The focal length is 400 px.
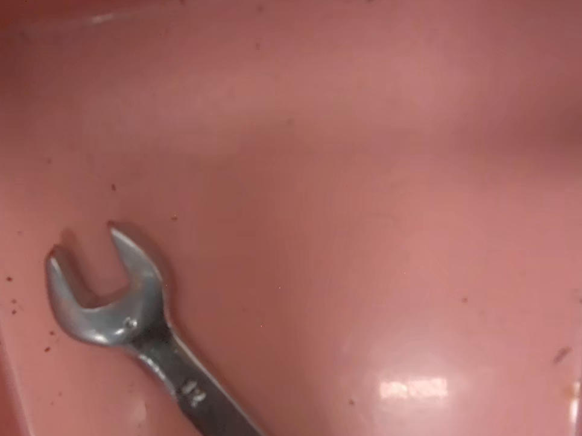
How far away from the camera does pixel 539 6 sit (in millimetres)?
85

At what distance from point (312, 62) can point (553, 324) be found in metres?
0.073

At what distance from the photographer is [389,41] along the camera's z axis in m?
0.085

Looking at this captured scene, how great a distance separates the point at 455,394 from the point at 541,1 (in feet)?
0.249

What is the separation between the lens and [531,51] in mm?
85

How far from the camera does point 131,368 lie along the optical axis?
92 mm

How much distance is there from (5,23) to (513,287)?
0.117m

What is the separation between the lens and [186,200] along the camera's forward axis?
8.8cm

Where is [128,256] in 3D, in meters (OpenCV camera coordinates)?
(-0.036, 0.008, 0.086)

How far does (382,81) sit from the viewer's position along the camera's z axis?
0.281ft

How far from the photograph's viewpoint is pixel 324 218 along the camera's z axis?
89 mm

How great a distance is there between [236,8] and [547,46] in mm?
59

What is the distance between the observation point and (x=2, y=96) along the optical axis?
0.083 metres

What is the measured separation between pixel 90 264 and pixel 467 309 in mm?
85

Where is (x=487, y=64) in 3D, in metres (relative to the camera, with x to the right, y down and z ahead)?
(0.037, -0.027, 0.086)

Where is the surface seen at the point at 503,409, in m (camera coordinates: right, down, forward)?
(0.049, 0.042, 0.095)

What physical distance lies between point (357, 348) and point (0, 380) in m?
0.087

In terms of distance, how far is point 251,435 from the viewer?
9.3 cm
